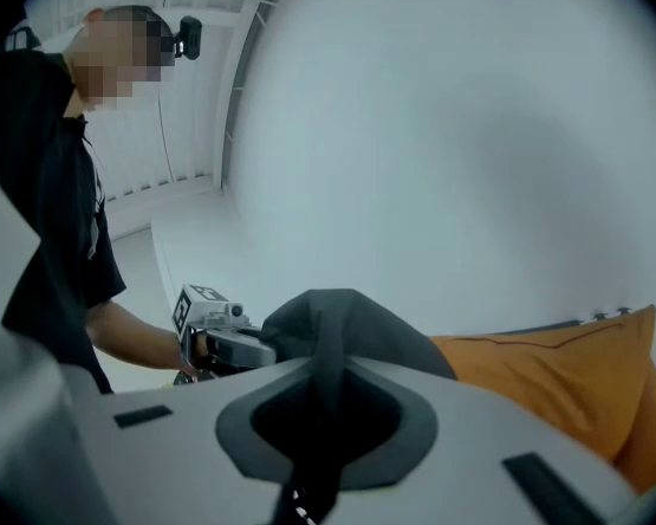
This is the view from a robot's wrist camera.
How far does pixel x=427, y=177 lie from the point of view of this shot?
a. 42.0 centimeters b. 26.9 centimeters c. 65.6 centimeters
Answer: a
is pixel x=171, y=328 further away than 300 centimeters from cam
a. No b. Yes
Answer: a
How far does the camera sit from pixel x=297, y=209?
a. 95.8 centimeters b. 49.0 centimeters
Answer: a
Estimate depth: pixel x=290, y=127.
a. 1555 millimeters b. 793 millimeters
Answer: b
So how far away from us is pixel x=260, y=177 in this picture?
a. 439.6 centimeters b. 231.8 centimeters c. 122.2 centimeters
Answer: c
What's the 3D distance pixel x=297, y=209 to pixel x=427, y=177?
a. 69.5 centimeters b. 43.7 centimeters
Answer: a
